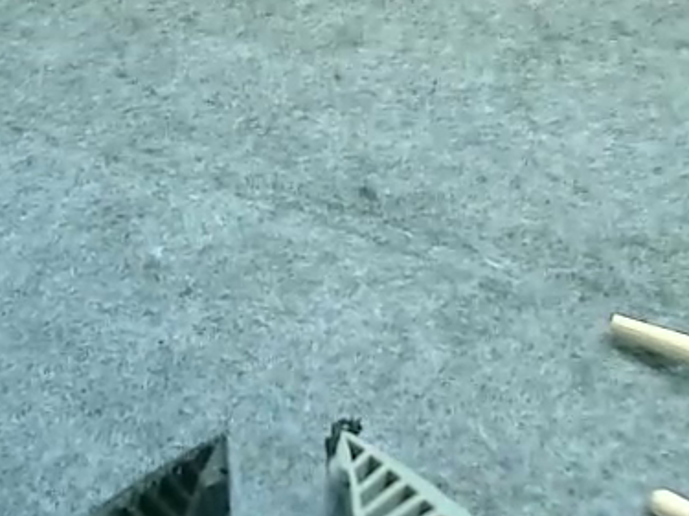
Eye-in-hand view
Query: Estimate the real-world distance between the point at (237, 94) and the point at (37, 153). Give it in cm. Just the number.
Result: 6.8
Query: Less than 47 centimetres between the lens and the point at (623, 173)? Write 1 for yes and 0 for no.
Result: 1
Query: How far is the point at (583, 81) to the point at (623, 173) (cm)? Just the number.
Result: 3.7
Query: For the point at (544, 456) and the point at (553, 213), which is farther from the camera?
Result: point at (553, 213)
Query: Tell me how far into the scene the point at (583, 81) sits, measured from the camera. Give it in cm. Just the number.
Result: 25.3
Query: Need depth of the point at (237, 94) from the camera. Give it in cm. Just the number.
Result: 26.9
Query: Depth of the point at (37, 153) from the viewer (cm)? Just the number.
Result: 26.5
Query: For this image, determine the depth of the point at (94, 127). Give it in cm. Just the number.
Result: 26.9
